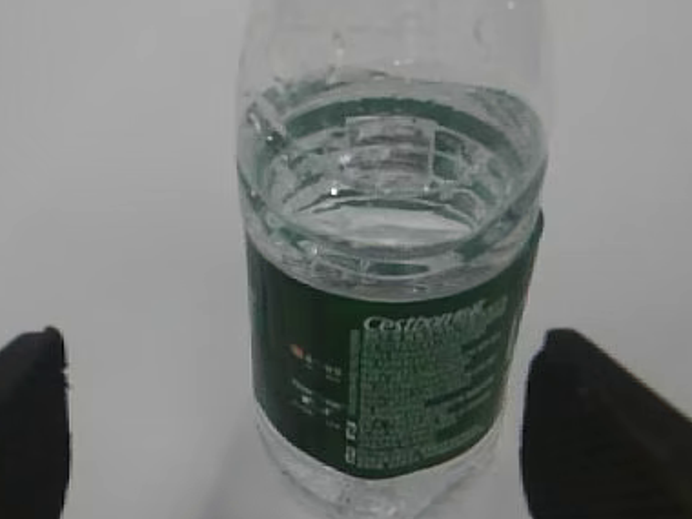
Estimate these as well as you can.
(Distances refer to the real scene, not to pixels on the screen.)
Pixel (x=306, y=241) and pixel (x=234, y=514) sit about 91 millimetres from each other.
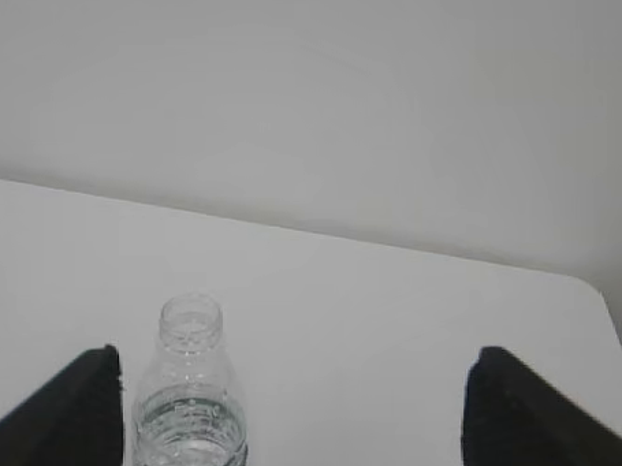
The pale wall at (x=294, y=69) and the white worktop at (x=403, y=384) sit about 283 millimetres from each other.
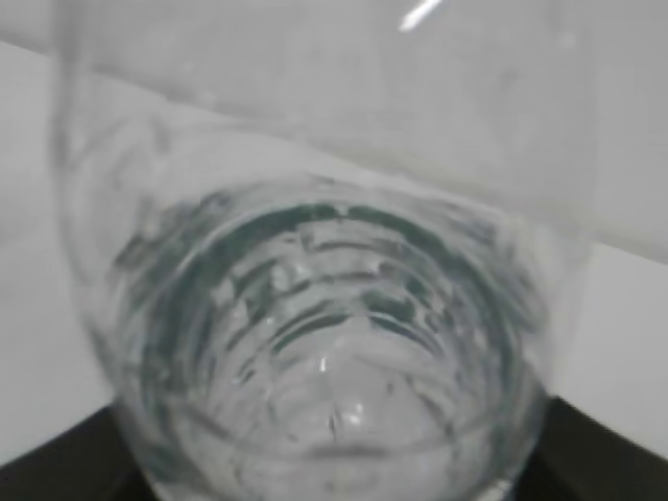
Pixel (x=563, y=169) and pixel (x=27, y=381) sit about 380 millimetres from each other.
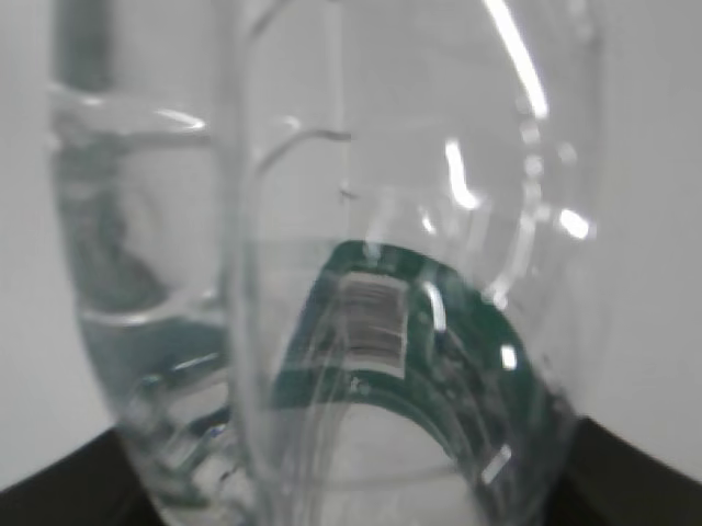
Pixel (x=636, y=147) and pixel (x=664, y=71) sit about 38 millimetres from each other.
